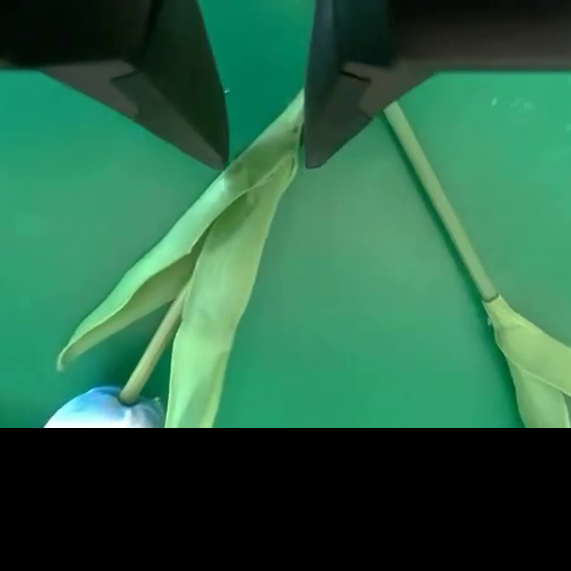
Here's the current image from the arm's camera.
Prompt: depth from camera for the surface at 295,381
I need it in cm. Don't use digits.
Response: Thirteen centimetres.

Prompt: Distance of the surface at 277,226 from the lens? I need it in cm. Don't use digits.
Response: Thirteen centimetres.

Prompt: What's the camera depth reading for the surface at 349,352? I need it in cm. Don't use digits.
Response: Thirteen centimetres.

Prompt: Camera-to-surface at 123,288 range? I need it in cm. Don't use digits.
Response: Twelve centimetres.

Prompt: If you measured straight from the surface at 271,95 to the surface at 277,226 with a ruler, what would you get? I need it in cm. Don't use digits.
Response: Four centimetres.

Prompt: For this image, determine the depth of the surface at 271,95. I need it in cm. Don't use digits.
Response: Twelve centimetres.

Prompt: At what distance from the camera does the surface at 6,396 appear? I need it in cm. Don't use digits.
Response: Twelve centimetres.

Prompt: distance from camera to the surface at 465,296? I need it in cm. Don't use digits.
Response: Fourteen centimetres.

